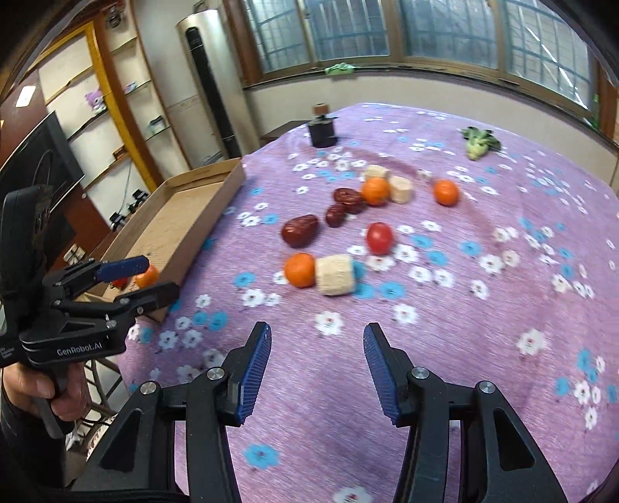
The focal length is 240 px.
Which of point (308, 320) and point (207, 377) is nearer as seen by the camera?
point (207, 377)

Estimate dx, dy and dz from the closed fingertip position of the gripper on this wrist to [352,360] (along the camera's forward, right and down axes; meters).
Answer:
(0.044, 0.027, 0.036)

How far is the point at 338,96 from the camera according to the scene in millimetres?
1299

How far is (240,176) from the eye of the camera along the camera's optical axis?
1.231ft

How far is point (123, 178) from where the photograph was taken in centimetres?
143.2

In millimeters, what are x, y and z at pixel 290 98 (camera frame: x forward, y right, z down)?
(1521, -197, -1320)

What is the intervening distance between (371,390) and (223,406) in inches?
4.86

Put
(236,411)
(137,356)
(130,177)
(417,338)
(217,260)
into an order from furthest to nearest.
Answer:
(130,177) > (217,260) > (137,356) > (417,338) > (236,411)

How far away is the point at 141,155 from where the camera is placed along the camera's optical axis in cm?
141.5

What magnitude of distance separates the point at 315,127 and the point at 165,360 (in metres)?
0.465

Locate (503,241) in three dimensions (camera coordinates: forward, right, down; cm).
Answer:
(19.0, 19.5, -2.6)

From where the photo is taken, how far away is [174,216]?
0.367 metres

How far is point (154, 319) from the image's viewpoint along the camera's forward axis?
0.211 meters

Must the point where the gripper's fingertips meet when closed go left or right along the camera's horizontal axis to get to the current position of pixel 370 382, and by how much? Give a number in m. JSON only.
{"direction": "right", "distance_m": 0.040}

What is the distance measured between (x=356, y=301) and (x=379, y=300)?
2.1 cm

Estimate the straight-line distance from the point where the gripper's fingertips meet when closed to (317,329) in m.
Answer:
0.069

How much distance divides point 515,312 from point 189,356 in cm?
30.3

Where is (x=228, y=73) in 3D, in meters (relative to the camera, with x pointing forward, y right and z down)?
(1.351, -0.704, -1.553)

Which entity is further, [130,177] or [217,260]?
[130,177]

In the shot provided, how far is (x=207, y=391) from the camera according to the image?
0.215 feet

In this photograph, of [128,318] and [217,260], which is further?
[217,260]

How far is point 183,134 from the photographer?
1.664 metres

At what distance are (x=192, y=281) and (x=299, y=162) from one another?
28.8 cm

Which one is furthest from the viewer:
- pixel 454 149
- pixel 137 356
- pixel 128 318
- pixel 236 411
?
pixel 454 149

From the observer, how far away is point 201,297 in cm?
24.4

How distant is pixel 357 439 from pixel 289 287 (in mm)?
150

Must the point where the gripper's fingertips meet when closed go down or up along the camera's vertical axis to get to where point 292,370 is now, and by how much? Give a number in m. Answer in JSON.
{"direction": "down", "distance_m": 0.046}
